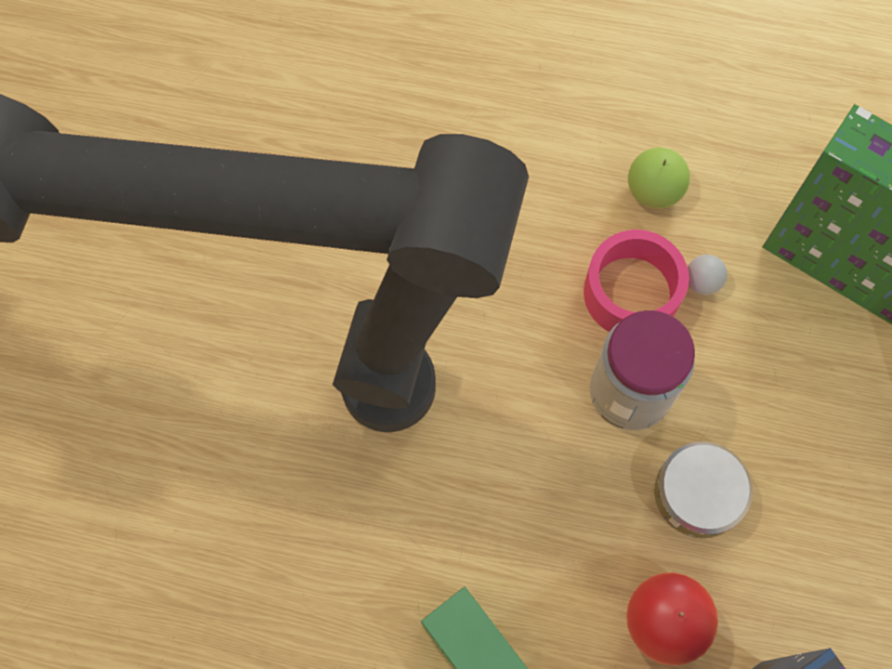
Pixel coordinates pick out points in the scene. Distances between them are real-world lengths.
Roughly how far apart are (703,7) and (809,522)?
56.5 cm

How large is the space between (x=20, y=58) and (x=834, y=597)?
994mm

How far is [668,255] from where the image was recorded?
1.08 meters

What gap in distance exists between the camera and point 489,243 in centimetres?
64.7

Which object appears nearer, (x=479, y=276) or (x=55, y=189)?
(x=479, y=276)

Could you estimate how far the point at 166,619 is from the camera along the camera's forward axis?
101.9 cm

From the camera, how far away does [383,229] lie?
0.67 meters

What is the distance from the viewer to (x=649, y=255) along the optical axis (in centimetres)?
111.3

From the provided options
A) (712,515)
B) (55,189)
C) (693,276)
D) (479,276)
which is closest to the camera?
(479,276)

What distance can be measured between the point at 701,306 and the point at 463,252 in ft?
1.75

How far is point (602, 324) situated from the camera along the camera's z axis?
109.9 cm

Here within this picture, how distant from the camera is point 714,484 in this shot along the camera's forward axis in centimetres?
101.9

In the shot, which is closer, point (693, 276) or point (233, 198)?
point (233, 198)

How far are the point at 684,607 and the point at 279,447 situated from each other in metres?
0.40

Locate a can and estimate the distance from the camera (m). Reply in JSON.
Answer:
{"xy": [702, 490], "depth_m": 1.018}

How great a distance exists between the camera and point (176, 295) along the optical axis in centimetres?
112.2

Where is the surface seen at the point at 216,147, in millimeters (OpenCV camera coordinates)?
(-240, -196, 1176)

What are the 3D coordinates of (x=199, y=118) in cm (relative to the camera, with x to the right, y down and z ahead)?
(-26.1, -22.9, 118.7)
